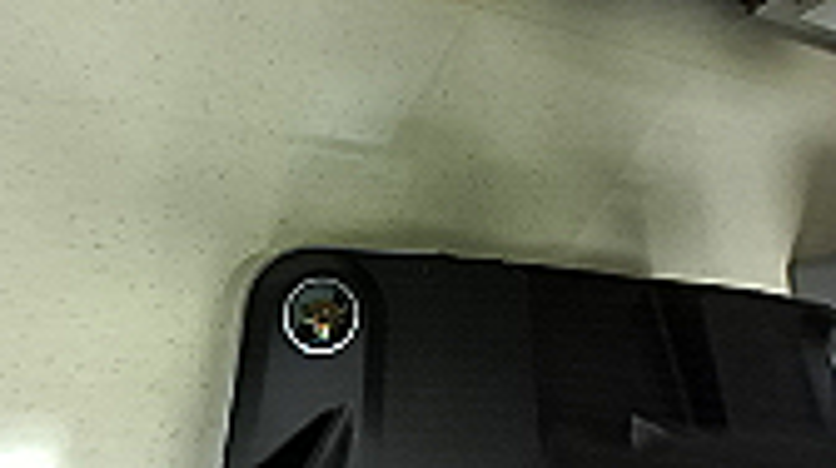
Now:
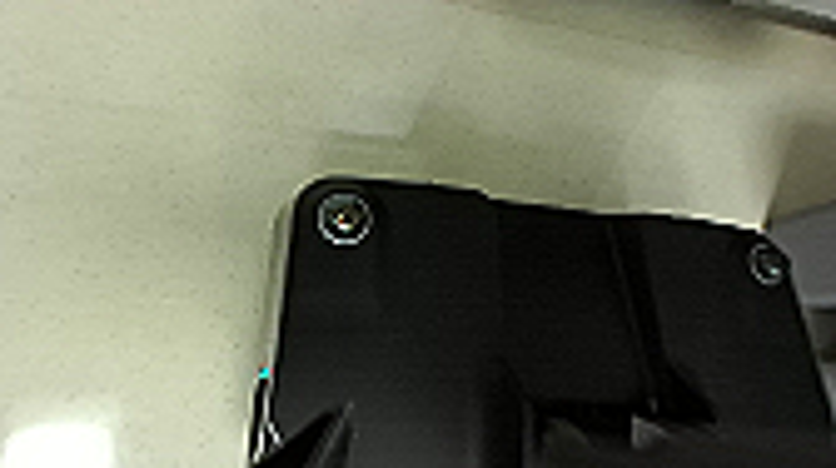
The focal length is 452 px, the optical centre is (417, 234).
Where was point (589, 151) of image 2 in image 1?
[605, 180]
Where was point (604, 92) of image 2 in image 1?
[622, 111]
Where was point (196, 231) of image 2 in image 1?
[126, 280]
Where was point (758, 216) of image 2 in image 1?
[783, 256]
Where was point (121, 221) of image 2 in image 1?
[23, 267]
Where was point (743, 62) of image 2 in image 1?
[767, 82]
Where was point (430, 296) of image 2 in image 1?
[441, 423]
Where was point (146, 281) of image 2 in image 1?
[55, 347]
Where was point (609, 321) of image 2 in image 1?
[665, 432]
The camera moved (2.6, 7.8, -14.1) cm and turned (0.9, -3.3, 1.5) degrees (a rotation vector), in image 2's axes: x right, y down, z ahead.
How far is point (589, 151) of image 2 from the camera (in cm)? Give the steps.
In image 1: (605, 180)
Lens distortion: small
Corrected for the turn = (605, 180) rotated by (-0.9, 3.3, -1.5) degrees = (634, 181)
Shift in x = 634 - 589 = 45 px
Pixels from centre = 634 - 417 = 217 px
Depth = (focal length × move right - pixels from centre × move ahead) / shift = (452 × 2.6 - 217 × (-14.1)) / 45 = (1175.2 - (-3059.7)) / 45 = 4234.9 / 45 = 94.1 cm
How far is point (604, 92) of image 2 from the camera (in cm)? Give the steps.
In image 1: (622, 111)
Lens distortion: small
Corrected for the turn = (622, 111) rotated by (-0.9, 3.3, -1.5) degrees = (650, 109)
Shift in x = 650 - 604 = 46 px
Pixels from centre = 650 - 417 = 233 px
Depth = (focal length × move right - pixels from centre × move ahead) / shift = (452 × 2.6 - 233 × (-14.1)) / 46 = (1175.2 - (-3285.3)) / 46 = 4460.5 / 46 = 97.0 cm
